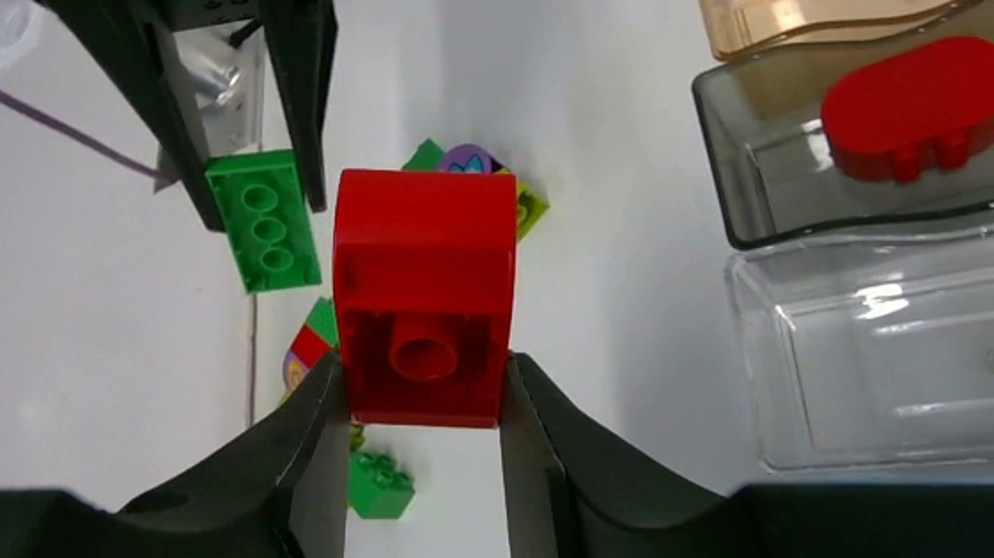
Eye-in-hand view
The red lego at column 424, row 243 is approximately 3.2cm in width.
Tip to tip, the green brick at column 256, row 186 measures about 5.2cm.
Of the green brick at column 256, row 186 and the red lego at column 424, row 243, the more remote from the camera is the green brick.
The green brick at column 256, row 186 has a width of 3.0cm.
